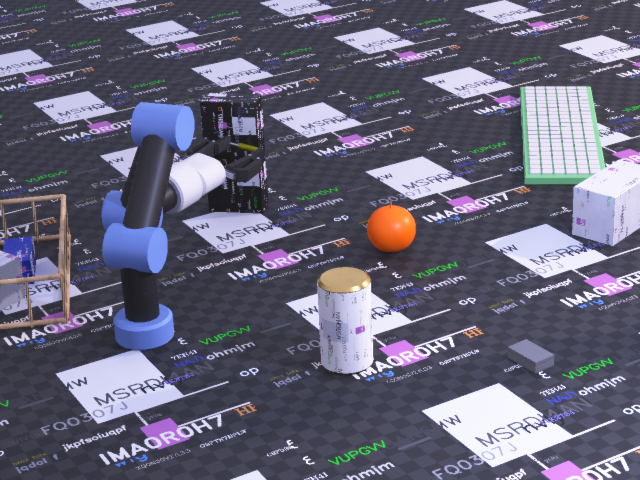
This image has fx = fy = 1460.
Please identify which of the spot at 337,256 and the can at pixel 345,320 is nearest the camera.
can at pixel 345,320

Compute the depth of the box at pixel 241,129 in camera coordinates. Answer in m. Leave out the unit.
2.23

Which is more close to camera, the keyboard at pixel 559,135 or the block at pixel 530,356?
block

